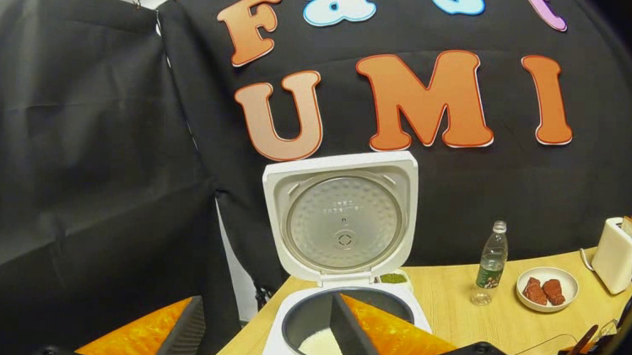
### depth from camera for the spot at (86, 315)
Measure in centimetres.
40.0 cm.

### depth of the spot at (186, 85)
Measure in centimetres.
94.3 cm.

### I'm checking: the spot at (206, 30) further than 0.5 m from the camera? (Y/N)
Y.

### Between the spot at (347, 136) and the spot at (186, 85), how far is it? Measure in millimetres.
697 mm.

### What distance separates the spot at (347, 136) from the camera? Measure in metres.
0.750 m.

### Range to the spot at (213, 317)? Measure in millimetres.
956 mm.

